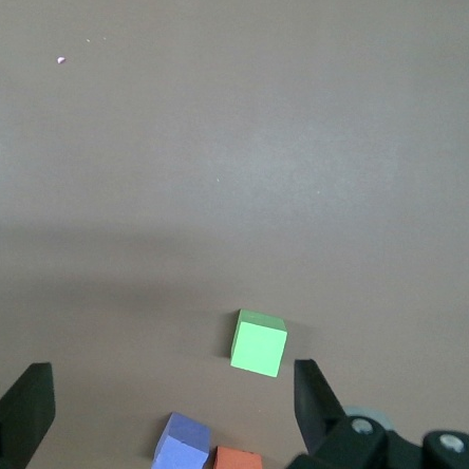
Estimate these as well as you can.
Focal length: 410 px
I'm wondering whether the green cube @ (x=259, y=339) is less wide than 0.04 metres.

no

depth from camera for the green cube @ (x=259, y=339)
Roughly is fine.

0.51 metres

i need the depth for the purple block @ (x=182, y=448)
Roughly is fine.

0.52 metres

